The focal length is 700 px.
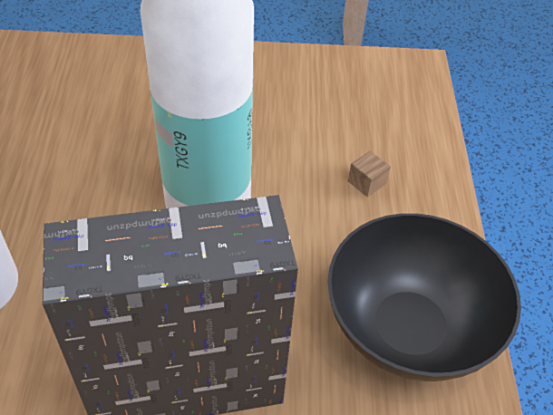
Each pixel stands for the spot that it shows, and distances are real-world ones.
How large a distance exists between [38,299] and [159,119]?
0.662 ft

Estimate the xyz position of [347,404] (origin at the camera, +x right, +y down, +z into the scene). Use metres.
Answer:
(0.060, 0.166, 0.587)

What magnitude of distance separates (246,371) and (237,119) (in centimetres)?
21.1

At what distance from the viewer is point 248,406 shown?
1.890 ft

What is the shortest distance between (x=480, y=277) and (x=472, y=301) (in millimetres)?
22

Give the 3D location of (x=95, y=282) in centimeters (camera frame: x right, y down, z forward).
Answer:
(-10.8, 4.5, 42.0)

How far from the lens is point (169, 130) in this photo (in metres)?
0.599

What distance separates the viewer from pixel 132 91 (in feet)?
2.713

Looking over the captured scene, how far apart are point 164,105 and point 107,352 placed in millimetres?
214

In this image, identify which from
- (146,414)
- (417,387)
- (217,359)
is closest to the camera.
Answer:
(217,359)

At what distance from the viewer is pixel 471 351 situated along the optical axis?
60.3 cm

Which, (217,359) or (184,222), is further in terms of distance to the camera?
(217,359)

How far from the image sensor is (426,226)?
648 millimetres

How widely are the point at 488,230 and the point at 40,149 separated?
138.1 centimetres

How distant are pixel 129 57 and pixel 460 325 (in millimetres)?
512

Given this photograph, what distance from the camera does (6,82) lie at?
2.714 feet

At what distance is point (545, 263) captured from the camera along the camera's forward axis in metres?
1.802

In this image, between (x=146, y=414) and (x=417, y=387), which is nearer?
(x=146, y=414)

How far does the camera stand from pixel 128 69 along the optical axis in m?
0.852

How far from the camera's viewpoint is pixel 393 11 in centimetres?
248.5

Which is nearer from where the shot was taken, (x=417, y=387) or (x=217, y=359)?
(x=217, y=359)

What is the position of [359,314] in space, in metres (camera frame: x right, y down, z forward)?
(0.075, 0.097, 0.633)

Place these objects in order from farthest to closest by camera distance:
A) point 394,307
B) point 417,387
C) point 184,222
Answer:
point 394,307 > point 417,387 > point 184,222
